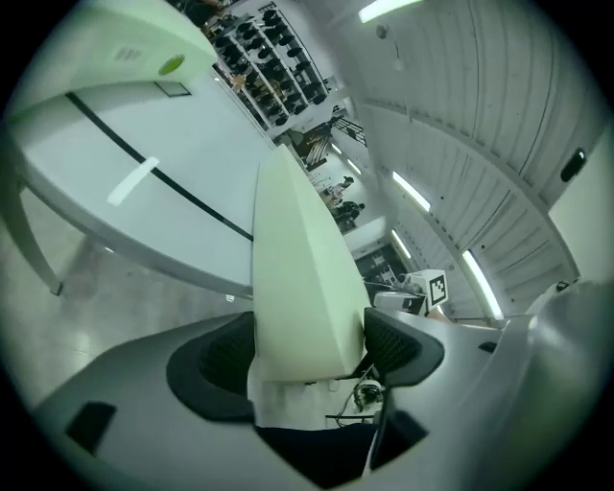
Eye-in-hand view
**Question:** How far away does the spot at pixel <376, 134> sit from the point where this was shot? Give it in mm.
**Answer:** I'd say 3209 millimetres.

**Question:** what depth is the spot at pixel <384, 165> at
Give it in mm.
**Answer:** It's 3910 millimetres away.

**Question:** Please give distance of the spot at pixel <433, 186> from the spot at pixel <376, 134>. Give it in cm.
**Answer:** 213.6 centimetres or so.

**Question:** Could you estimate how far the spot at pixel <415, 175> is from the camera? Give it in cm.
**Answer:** 264.9 centimetres.

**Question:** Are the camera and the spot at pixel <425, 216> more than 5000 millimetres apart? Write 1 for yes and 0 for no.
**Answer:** 0

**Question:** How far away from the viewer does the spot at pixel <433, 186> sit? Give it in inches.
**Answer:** Estimated at 89.4 inches.

